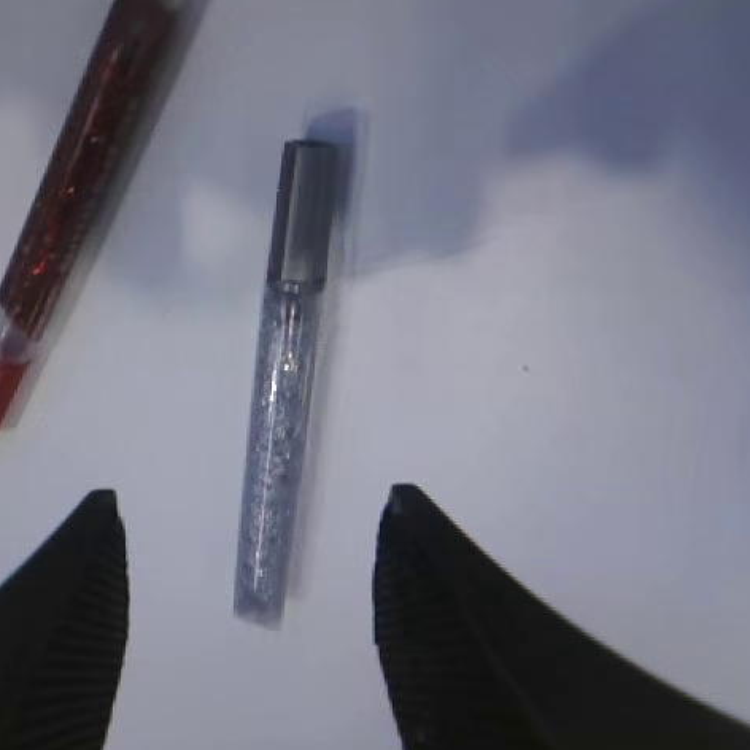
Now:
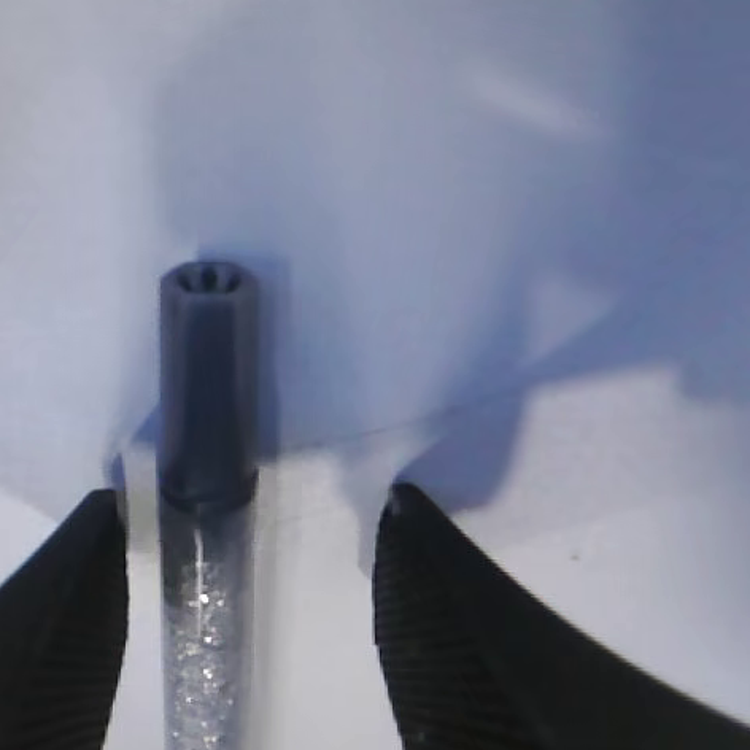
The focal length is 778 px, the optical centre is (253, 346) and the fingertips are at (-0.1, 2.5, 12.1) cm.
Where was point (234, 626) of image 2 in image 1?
[299, 383]
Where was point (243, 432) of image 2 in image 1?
[321, 245]
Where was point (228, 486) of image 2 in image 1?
[307, 279]
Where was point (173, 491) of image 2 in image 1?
[273, 278]
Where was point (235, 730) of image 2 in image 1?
[293, 472]
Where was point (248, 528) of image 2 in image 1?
[318, 310]
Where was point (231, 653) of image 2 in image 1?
[296, 405]
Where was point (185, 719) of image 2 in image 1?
[260, 452]
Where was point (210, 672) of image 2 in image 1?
[281, 417]
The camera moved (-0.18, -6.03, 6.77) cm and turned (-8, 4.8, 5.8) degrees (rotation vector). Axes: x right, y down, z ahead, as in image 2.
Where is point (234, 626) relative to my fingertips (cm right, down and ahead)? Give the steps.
Same point in image 1: (299, 383)
Lens distortion: small
With the camera's turn undone = (299, 383) rotated by (8, -4.8, -5.8) degrees = (232, 273)
Parallax in y = 273 − 626 = -353 px
Pixels from centre = 273 − 346 = -73 px
Depth = (focal length × move down − pixels from centre × move ahead) / parallax = (778 × (-6.03) − (-73) × 6.77) / (-353) = (-4691.34 − (-494.21)) / (-353) = -4197.13 / (-353) = 11.9 cm
Right of the camera = (x − centre x) × depth / focal length = (234 − 253) × 11.9 / 778 = -0.3 cm
Down from the camera = (y − centre y) × depth / focal length = (626 − 346) × 11.9 / 778 = 4.3 cm
From the fingertips = (right, down, depth) − fingertips = (-0.3, 4.3, 11.9) − (-0.1, 2.5, 12.1) = (-0.2, 1.8, -0.2) cm
Would the fingertips close on that exact spot? maybe
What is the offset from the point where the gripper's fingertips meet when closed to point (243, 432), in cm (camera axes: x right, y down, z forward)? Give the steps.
Same point in image 1: (321, 245)
Lens distortion: small
With the camera's turn undone = (321, 245) rotated by (8, -4.8, -5.8) degrees = (240, 129)
Parallax in y = 129 − 432 = -303 px
Pixels from centre = 129 − 346 = -217 px
Depth = (focal length × move down − pixels from centre × move ahead) / parallax = (778 × (-6.03) − (-217) × 6.77) / (-303) = (-4691.34 − (-1469.09)) / (-303) = -3222.25 / (-303) = 10.6 cm
Right of the camera = (x − centre x) × depth / focal length = (243 − 253) × 10.6 / 778 = -0.1 cm
Down from the camera = (y − centre y) × depth / focal length = (432 − 346) × 10.6 / 778 = 1.2 cm
From the fingertips = (right, down, depth) − fingertips = (-0.1, 1.2, 10.6) − (-0.1, 2.5, 12.1) = (0.0, -1.3, -1.5) cm
Would the fingertips close on that exact spot? no
